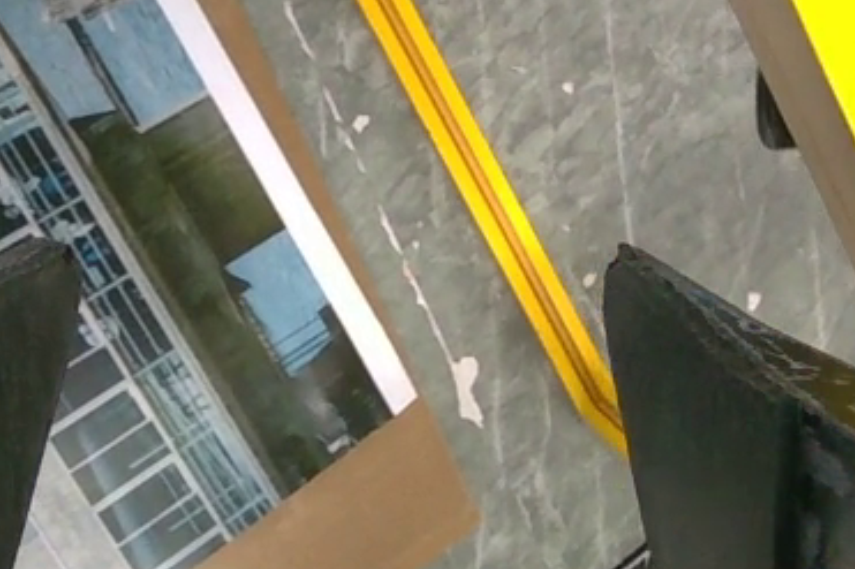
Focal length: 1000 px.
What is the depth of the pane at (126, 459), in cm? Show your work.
Actual size ~ 3.5 cm
Edge pixels: (81, 489), (160, 438)
Apparent size = sqrt((160 - 81)**2 + (489 - 438)**2) = 94 px
Distance = focal length * actual size / apparent size = 1000 * 3.5 / 94 = 37.2 cm
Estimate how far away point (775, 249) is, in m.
0.539
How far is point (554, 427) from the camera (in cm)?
47.8
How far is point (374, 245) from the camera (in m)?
0.445
